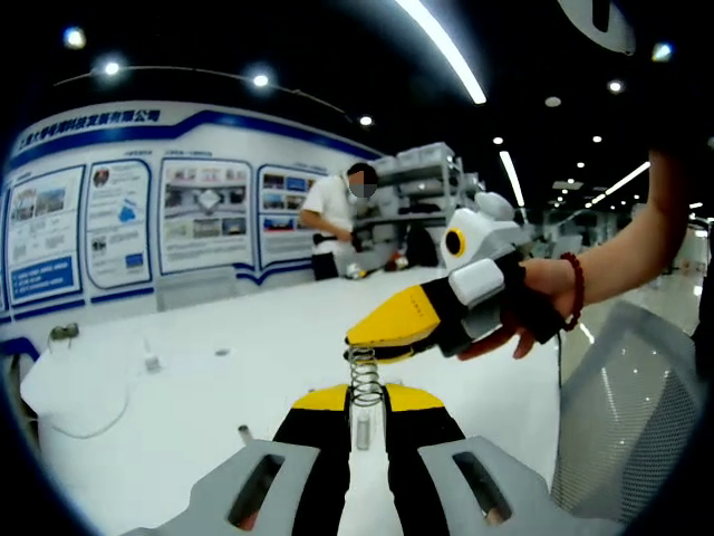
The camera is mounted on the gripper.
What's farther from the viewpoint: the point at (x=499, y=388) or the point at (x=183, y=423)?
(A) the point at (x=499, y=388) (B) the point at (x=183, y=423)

(A)

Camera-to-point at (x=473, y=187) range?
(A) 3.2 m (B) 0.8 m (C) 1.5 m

(A)

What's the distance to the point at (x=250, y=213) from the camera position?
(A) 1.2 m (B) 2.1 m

(B)

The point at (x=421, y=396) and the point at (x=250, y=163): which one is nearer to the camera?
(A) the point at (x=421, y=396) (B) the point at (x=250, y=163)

(A)

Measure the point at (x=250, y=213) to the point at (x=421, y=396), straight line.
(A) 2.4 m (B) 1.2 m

(A)

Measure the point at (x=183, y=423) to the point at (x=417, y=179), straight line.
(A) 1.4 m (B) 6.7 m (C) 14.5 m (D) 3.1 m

(D)

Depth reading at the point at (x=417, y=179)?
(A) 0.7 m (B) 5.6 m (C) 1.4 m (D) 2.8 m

(D)

